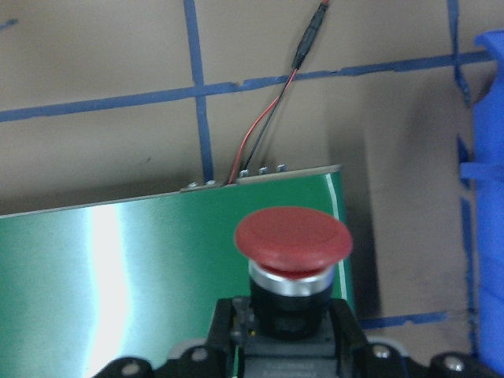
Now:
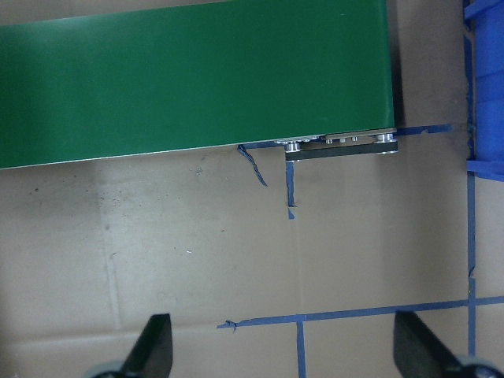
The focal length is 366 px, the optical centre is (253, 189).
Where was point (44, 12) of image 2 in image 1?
out of view
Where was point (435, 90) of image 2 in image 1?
[422, 269]
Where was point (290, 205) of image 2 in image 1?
out of view
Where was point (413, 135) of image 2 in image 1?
[393, 327]
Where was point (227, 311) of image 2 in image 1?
out of view
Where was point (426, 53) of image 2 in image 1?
[408, 222]
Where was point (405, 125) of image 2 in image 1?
[383, 314]
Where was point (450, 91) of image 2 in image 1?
[442, 270]
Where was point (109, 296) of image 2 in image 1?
out of view
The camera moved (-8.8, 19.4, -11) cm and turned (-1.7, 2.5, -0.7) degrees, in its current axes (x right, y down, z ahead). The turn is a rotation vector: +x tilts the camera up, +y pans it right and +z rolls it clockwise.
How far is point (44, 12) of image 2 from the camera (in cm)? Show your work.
In image 1: out of view, so can't triangulate
Depth ≈ 45.0 cm
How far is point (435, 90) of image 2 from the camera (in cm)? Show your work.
In image 1: (422, 269)
Lens distortion: small
Corrected for the turn = (422, 269) rotated by (1.7, -2.5, 0.7) degrees = (401, 258)
Parallax in y = 258 - 90 = 168 px
Pixels from centre = 258 - 189 = 69 px
Depth = (focal length · move down - pixels from centre · move ahead) / parallax = (366 · 19.4 - 69 · (-11)) / 168 = (7100.4 - (-759)) / 168 = 7859.4 / 168 = 46.8 cm
